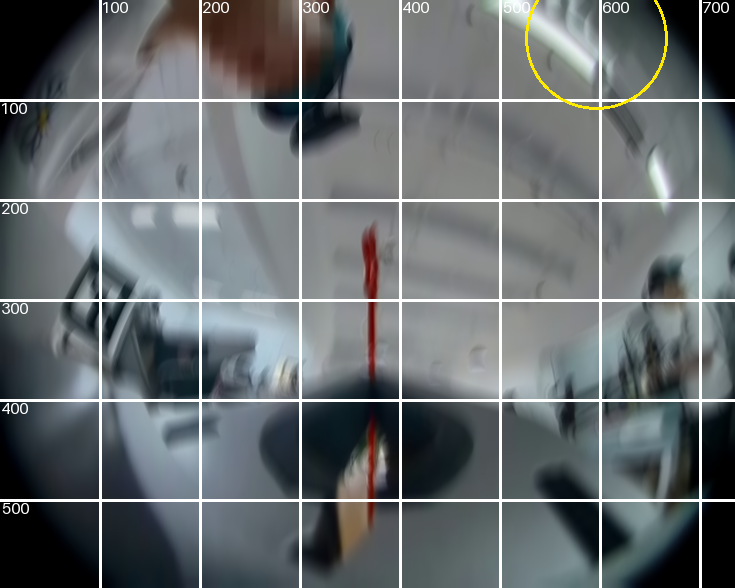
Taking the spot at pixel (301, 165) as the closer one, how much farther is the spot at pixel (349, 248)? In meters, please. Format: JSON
{"estimate_m": 2.00}
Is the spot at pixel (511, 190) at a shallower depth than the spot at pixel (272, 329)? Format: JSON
{"estimate": true}
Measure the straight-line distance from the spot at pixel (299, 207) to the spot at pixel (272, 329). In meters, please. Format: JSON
{"estimate_m": 5.15}
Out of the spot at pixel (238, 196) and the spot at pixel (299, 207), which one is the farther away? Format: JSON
{"estimate": "spot at pixel (299, 207)"}
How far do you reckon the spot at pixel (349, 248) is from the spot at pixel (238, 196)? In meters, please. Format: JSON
{"estimate_m": 2.58}
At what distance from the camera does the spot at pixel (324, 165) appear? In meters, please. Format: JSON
{"estimate_m": 2.05}
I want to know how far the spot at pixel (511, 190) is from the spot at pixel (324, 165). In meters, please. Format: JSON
{"estimate_m": 2.70}
